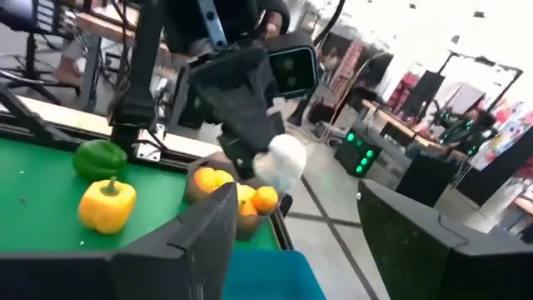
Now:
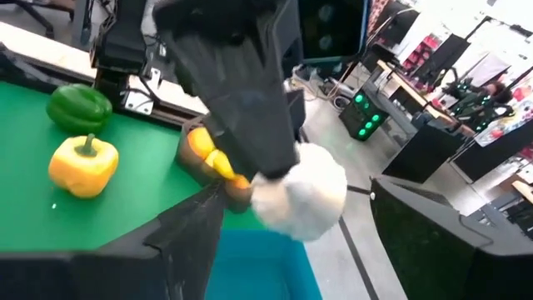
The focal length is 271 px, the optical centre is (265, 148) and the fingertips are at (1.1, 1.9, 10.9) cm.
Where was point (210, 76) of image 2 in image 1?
[225, 105]
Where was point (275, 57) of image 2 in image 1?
[259, 91]
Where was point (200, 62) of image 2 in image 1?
[218, 99]
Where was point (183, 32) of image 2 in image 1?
[207, 85]
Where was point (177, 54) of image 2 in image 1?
[204, 96]
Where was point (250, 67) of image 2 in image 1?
[245, 98]
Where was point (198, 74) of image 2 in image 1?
[218, 105]
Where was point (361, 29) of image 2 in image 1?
[313, 71]
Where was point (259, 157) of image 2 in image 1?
[257, 140]
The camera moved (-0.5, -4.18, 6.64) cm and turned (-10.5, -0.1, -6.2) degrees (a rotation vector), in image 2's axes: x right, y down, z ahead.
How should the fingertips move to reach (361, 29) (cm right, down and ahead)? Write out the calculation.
Match in image 1: (313, 71)
Lens distortion: small
Corrected for the turn = (313, 71) rotated by (10.5, 0.1, 6.2) degrees = (328, 20)
Shift in x = 328 - 361 = -33 px
Pixels from centre = 328 - 265 = 63 px
Depth = (focal length * move right - pixels from centre * move ahead) / shift = (271 * (-0.5) - 63 * 6.64) / (-33) = (-135.5 - 418.32) / (-33) = -553.82 / (-33) = 16.8 cm
Right of the camera = (x - centre x) * depth / focal length = (361 - 265) * 16.8 / 271 = 6.0 cm
Down from the camera = (y - centre y) * depth / focal length = (29 - 148) * 16.8 / 271 = -7.4 cm
From the fingertips = (right, down, depth) - fingertips = (6.0, -7.4, 16.8) - (1.1, 1.9, 10.9) = (4.9, -9.3, 5.9) cm
Between the fingers? no
